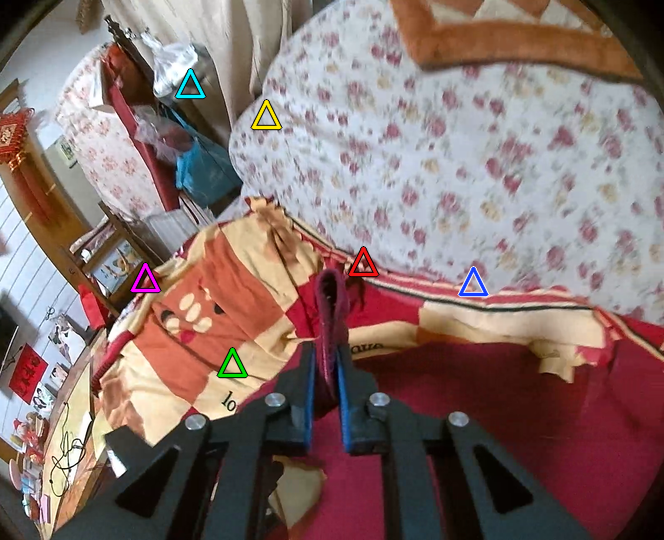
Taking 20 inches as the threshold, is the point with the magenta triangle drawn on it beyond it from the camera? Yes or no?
yes
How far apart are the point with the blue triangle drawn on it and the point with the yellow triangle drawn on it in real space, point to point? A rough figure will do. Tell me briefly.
Looks like 22 inches.
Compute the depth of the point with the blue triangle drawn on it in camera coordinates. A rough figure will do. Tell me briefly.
12 inches or so.
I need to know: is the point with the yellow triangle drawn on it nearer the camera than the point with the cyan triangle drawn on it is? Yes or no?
yes
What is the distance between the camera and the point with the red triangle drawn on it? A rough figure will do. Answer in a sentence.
I'd say 16 inches.
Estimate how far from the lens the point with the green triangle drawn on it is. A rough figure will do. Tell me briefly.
14 inches from the camera.
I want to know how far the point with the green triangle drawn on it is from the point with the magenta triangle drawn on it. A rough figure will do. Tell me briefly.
~44 inches
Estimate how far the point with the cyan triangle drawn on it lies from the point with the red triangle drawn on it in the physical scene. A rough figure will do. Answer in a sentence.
It's about 37 inches.
